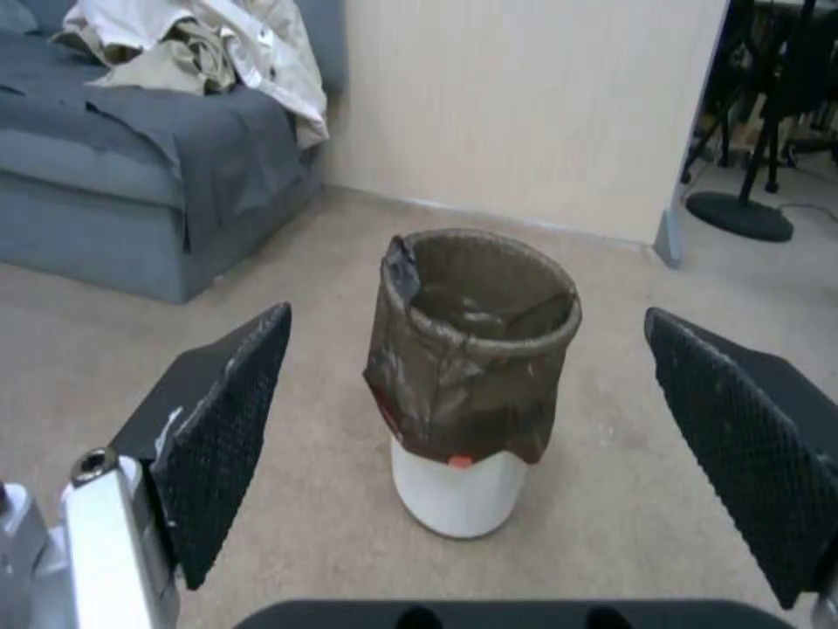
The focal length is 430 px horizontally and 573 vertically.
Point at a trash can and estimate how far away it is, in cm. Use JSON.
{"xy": [478, 315], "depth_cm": 67.2}
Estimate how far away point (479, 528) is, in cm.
55.1
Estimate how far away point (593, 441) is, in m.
0.739
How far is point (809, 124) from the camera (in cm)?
299.5
